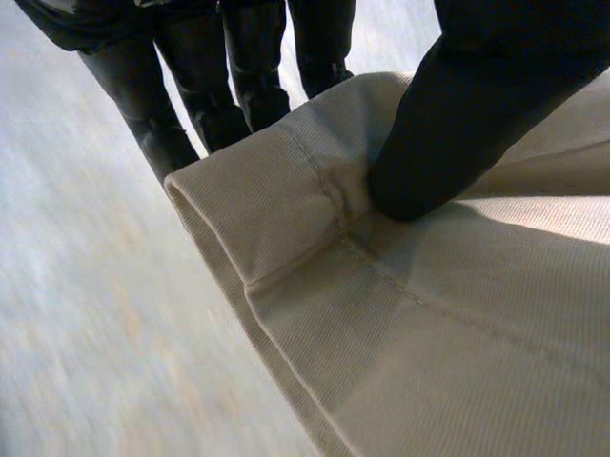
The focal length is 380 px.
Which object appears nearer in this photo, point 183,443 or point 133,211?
point 183,443

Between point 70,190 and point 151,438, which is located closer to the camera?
point 151,438

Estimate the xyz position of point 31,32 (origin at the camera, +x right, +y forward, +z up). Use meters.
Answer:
(-0.585, 0.793, 0.425)

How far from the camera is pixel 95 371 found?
58.2 cm

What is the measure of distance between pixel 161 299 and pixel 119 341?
3.54 inches

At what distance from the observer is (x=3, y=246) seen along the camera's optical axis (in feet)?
2.10

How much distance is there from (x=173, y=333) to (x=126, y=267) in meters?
0.14

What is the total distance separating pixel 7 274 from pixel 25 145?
0.830 ft

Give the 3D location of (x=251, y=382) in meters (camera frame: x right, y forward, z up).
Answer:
(-0.087, 0.590, -0.239)

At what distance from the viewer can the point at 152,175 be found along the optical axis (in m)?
0.70

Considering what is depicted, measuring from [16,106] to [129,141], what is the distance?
24.0cm

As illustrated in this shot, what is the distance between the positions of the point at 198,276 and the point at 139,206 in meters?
0.17

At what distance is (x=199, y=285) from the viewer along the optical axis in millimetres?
638

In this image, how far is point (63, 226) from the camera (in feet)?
2.16

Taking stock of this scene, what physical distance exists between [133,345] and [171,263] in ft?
0.47

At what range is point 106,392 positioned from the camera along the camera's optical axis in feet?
1.88

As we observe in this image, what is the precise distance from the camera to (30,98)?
0.74 metres

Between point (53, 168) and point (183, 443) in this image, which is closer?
point (183, 443)

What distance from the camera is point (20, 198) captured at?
67.0 centimetres

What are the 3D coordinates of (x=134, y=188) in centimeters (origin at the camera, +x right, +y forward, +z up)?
(-31.7, 69.0, 7.9)

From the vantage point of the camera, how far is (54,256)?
639 millimetres
